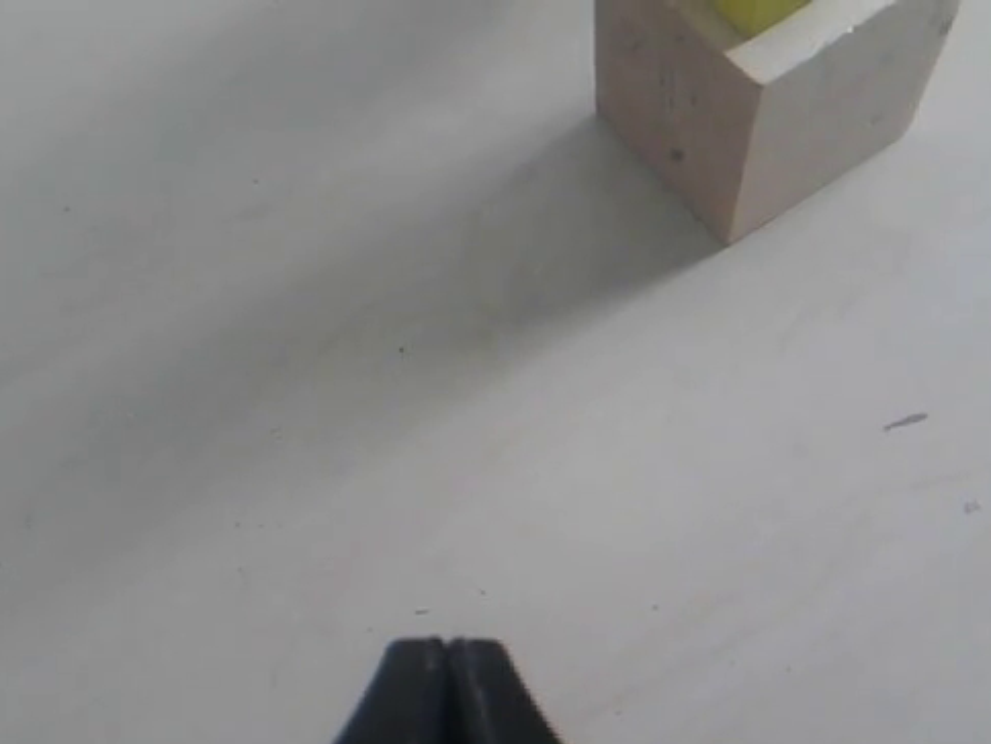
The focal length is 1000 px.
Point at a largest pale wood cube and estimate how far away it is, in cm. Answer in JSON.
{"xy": [750, 124], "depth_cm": 29.7}
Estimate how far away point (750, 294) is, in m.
0.343
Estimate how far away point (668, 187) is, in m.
0.365
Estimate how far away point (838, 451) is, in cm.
31.7
